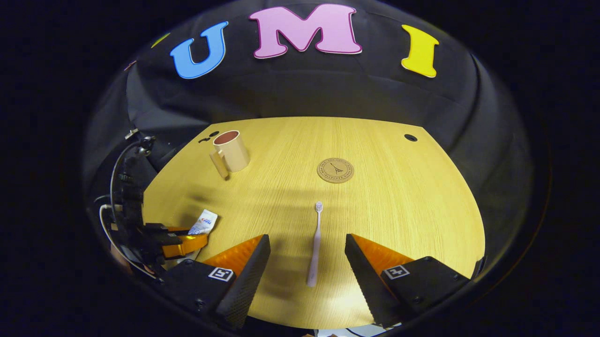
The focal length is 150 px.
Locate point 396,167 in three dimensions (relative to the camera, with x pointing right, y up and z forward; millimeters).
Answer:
(258, 16, 347)

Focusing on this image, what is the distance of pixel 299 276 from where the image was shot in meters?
0.19

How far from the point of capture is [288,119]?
623 mm

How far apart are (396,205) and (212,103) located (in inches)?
32.69

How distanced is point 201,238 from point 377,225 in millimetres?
331

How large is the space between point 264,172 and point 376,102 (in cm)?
51.2

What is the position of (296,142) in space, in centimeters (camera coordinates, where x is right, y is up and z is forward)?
(-1.2, 10.7, 46.6)

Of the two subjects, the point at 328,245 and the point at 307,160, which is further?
the point at 307,160

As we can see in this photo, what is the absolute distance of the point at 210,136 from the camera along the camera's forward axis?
23.45 inches

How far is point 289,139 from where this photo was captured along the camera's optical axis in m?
0.49

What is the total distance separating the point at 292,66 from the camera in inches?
15.98

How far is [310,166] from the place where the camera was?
37.8 centimetres

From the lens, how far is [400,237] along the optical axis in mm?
212

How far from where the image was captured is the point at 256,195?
1.052 ft

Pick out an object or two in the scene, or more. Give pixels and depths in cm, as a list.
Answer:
- cup (230, 150): 33.9 cm
- coaster (335, 170): 36.2 cm
- wooden desktop (399, 210): 25.5 cm

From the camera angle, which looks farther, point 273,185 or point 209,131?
point 209,131

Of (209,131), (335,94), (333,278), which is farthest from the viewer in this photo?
(209,131)

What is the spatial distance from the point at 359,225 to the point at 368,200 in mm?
67
